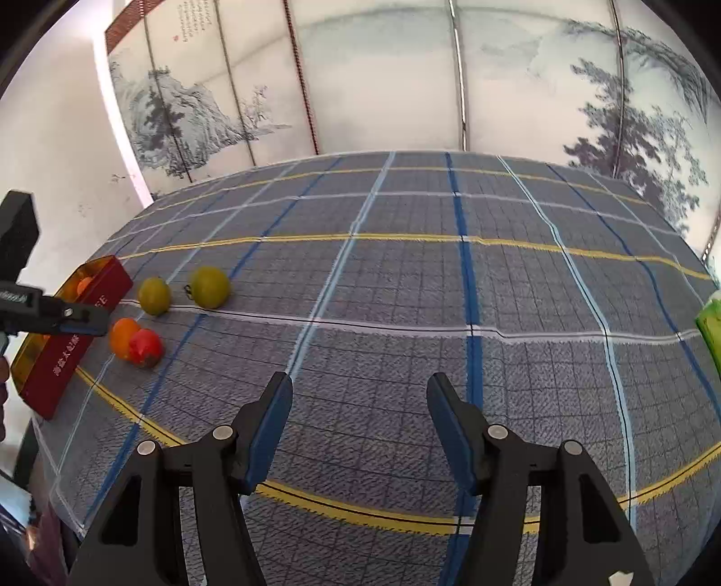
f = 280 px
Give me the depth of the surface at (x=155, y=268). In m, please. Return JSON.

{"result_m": 0.301}

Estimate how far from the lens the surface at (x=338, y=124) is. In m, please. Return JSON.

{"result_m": 0.767}

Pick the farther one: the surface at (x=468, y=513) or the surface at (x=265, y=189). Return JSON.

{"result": "surface at (x=265, y=189)"}

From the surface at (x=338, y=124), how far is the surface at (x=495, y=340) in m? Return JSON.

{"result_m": 0.885}

